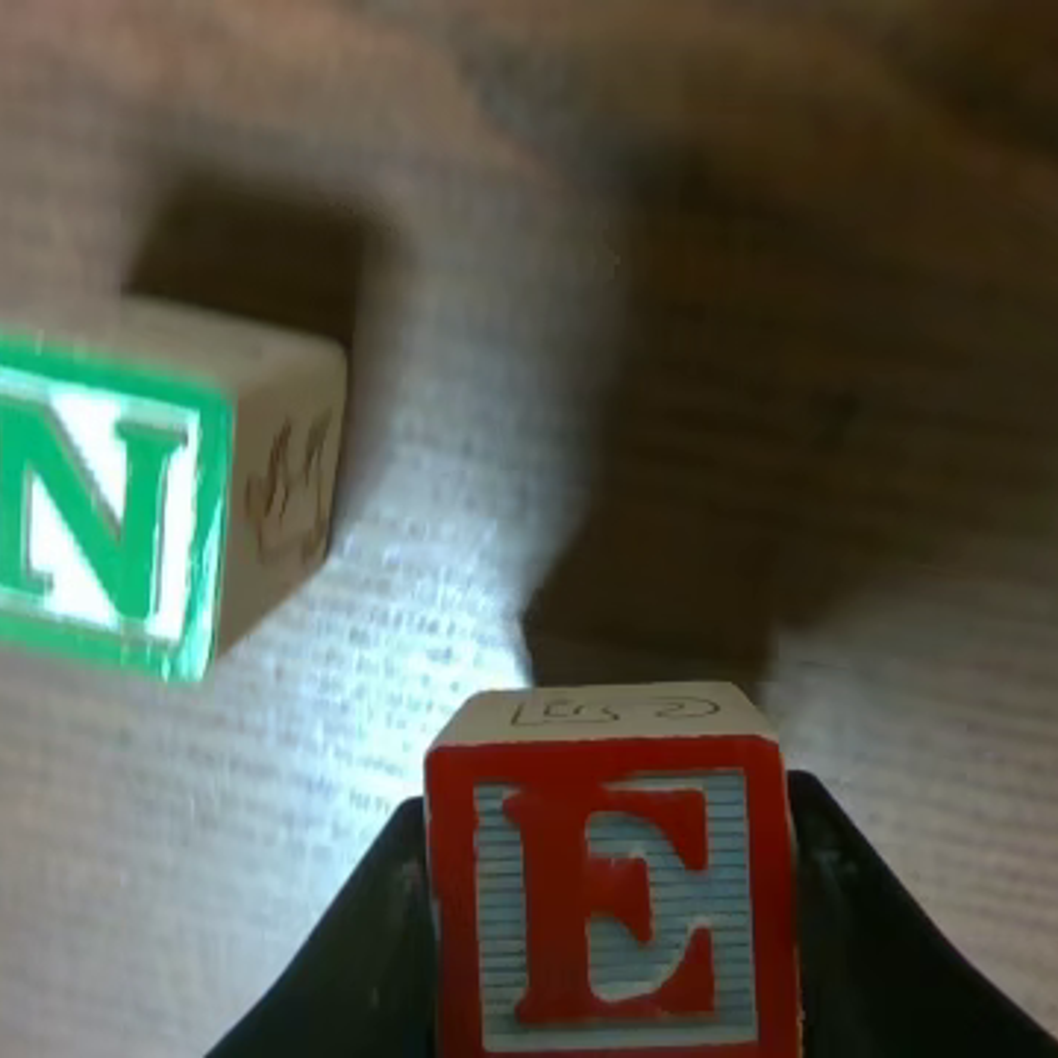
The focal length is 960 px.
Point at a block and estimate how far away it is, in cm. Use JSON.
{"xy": [606, 789], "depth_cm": 7.9}
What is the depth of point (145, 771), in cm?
13.0
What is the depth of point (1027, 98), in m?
0.10
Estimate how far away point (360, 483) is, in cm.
11.6
